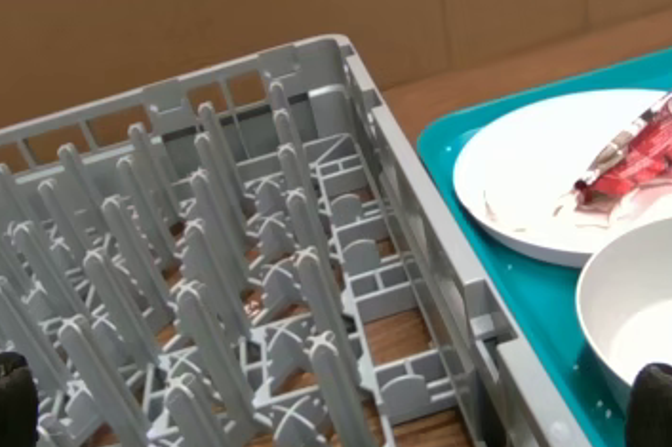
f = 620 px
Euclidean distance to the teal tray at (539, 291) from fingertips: 26.5 centimetres.
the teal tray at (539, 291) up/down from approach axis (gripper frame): Down by 13.4 centimetres.
